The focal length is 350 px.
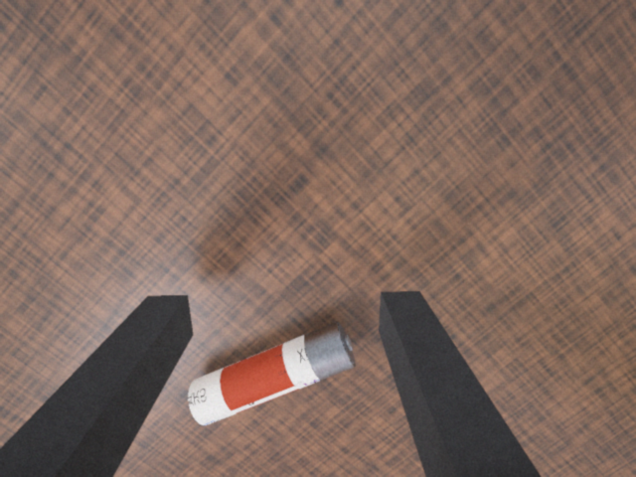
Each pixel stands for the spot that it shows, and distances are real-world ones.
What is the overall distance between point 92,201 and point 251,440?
4.86 inches

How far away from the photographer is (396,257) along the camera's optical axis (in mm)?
136

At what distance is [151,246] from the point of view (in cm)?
13.3

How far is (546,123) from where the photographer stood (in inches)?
4.85

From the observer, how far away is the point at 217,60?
116 mm

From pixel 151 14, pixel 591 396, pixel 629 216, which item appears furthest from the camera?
pixel 591 396

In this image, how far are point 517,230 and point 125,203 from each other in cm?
14.9

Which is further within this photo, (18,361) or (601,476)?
(601,476)

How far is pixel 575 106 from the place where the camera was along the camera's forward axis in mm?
122

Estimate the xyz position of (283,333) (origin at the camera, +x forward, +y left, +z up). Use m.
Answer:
(0.144, 0.014, -0.040)

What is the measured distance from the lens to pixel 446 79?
11.9 cm

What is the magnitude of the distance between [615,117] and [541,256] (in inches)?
2.16

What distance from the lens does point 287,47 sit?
0.115m

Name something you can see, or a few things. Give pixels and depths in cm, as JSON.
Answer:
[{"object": "battery", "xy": [271, 374], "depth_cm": 13.0}]

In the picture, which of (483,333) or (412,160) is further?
(483,333)

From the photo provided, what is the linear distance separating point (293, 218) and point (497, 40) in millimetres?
92

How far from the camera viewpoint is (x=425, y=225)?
5.22 inches

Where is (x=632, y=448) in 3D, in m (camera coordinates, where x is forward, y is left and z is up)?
(0.165, -0.150, -0.100)
